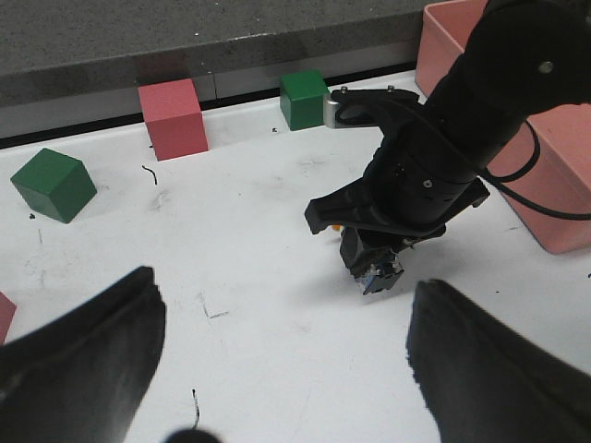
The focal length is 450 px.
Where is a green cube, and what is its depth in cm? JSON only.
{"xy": [54, 184], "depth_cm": 42.7}
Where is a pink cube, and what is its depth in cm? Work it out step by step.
Position in the image: (171, 108)
Endpoints: (165, 82), (180, 155)
Apparent span = √((180 - 165)² + (155 - 82)²) = 75 px
Real span ≈ 8.1 cm
Distance = focal length × real span / apparent span = 450 × 8.1 / 75 = 48.6 cm
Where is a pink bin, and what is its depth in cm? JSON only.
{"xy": [559, 182], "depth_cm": 40.4}
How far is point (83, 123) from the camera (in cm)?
55.4
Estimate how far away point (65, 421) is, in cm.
7.3
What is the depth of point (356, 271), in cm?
38.4
